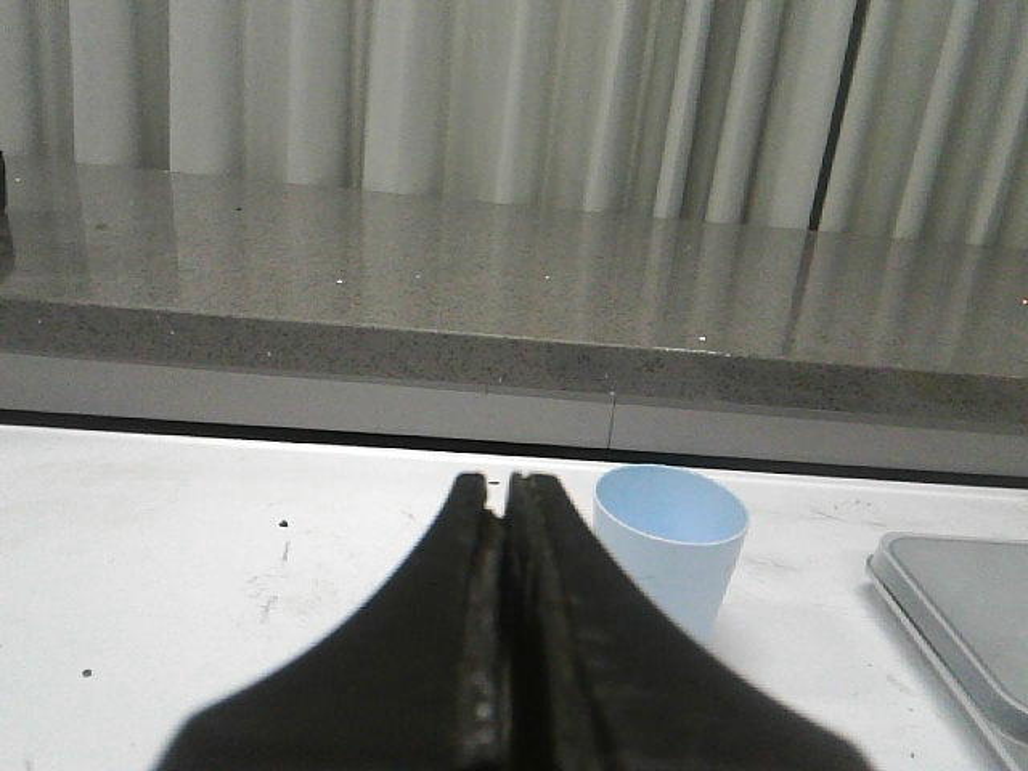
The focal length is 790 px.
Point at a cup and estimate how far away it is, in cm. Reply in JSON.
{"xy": [670, 546], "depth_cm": 35.7}
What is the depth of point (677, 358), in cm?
57.8
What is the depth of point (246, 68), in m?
1.117
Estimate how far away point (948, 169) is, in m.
1.199
